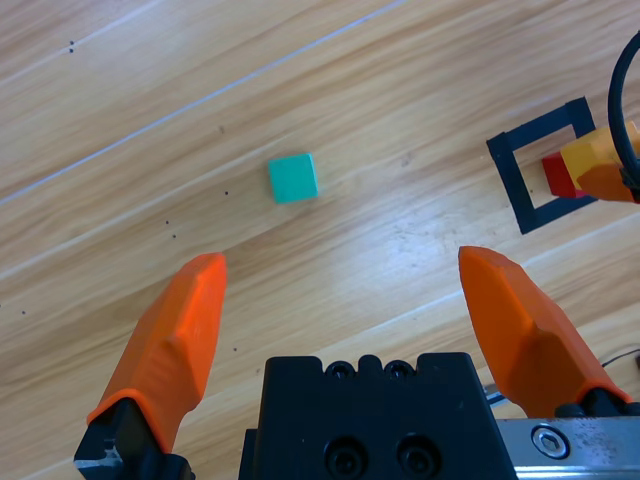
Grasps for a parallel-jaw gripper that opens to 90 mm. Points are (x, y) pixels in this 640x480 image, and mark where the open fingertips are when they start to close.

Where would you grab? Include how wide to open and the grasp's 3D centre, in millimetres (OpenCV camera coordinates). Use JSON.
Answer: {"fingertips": [[264, 184], [327, 173]], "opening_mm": 62, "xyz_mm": [-22, -62, 383]}

